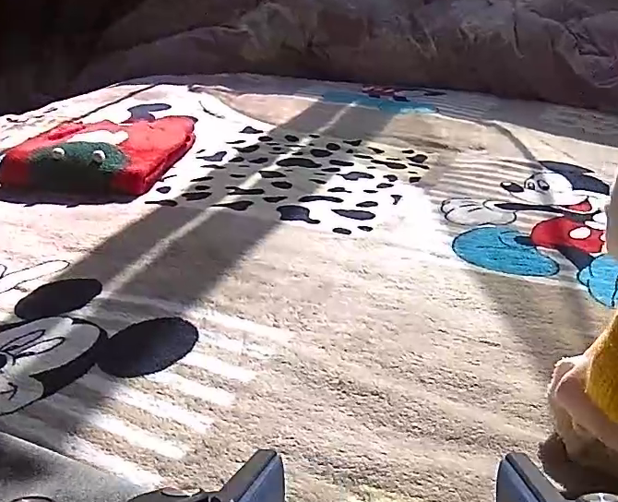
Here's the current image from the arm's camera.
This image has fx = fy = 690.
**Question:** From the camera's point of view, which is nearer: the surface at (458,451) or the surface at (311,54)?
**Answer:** surface at (458,451)

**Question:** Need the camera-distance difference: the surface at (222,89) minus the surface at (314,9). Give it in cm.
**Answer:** -26.7

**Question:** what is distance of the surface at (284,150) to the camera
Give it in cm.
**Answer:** 72.3

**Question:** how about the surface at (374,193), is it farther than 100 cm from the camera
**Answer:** No.

